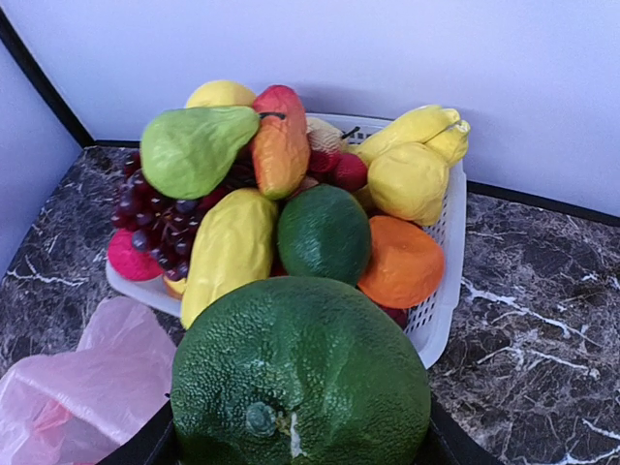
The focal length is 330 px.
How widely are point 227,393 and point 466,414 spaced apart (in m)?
0.316

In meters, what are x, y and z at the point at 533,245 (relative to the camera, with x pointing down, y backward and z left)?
(0.016, -0.352, -0.295)

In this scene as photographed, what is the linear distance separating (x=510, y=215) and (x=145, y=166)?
1.381 ft

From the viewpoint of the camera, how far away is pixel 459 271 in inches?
9.87

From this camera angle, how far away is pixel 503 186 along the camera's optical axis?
0.416 meters

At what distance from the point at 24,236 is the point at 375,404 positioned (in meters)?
0.792

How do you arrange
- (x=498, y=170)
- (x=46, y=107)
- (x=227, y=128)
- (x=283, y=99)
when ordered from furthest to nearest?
(x=46, y=107) > (x=498, y=170) > (x=283, y=99) > (x=227, y=128)

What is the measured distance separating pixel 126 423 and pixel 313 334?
185mm

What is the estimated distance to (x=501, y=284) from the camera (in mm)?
337

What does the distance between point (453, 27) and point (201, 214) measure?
0.303m

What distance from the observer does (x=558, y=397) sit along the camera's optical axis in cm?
25.4

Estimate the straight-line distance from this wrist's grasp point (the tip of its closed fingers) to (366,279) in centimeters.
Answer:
15.7

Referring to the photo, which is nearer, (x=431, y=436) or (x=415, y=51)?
(x=431, y=436)

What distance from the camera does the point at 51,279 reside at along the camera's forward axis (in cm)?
46.8

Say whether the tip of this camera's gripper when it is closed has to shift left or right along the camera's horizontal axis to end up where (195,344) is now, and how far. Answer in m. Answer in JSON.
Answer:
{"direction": "left", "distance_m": 0.025}

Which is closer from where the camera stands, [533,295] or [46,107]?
[533,295]

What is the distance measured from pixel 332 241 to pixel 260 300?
141 millimetres

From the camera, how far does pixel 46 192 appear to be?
628 mm

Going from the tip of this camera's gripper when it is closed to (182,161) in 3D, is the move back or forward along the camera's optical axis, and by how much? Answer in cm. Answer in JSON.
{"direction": "forward", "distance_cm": 11.3}

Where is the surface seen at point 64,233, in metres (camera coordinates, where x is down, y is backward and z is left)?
(0.001, -0.519, 0.448)

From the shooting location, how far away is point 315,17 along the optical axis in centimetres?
31.3

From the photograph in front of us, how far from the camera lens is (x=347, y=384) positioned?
0.207 feet

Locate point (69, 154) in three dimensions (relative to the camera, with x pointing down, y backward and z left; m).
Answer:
(-0.196, -0.672, 0.578)

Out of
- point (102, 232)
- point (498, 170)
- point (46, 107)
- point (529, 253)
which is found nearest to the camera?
point (529, 253)

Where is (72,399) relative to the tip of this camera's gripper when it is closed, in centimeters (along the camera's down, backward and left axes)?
(5.4, -6.5, 14.7)

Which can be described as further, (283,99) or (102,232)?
(102,232)

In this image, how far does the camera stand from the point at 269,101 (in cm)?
24.9
